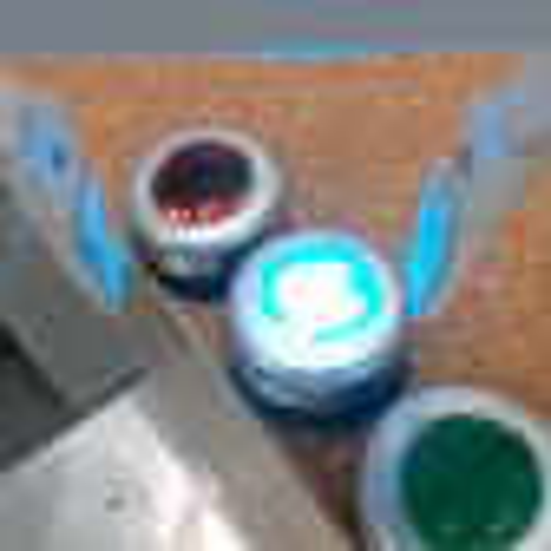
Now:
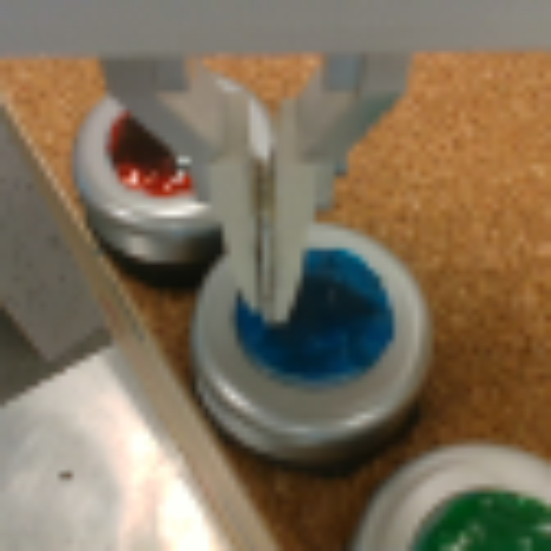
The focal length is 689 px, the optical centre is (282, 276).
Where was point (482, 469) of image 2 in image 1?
[451, 401]
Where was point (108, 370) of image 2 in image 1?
[144, 402]
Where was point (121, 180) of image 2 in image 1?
[163, 215]
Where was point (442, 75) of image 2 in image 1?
[411, 112]
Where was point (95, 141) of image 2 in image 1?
[141, 186]
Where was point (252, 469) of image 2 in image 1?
[281, 428]
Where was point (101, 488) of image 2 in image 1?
[146, 511]
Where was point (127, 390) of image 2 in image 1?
[163, 419]
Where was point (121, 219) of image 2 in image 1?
[165, 244]
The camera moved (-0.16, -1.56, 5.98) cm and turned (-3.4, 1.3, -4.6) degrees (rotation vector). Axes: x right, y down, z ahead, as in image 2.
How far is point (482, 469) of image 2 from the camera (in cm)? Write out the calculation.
In image 1: (451, 401)
Lens distortion: small
With the camera's turn undone = (451, 401) rotated by (3.4, -1.3, 4.6) degrees = (424, 371)
Disparity in y = 371 - 469 = -98 px
Pixels from centre = 371 - 276 = 95 px
Depth = (focal length * move down - pixels from centre * move ahead) / disparity = (689 * (-1.56) - 95 * 5.98) / (-98) = (-1074.84 - 568.1) / (-98) = -1642.94 / (-98) = 16.8 cm
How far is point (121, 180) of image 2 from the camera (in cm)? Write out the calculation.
In image 1: (163, 215)
Lens distortion: small
With the camera's turn undone = (163, 215) rotated by (3.4, -1.3, 4.6) degrees = (153, 163)
Disparity in x = 153 - 121 = 32 px
Pixels from centre = 153 - 282 = -129 px
Depth = (focal length * move right - pixels from centre * move ahead) / disparity = (689 * (-0.16) - (-129) * 5.98) / 32 = (-110.24 - (-771.42)) / 32 = 661.18 / 32 = 20.7 cm
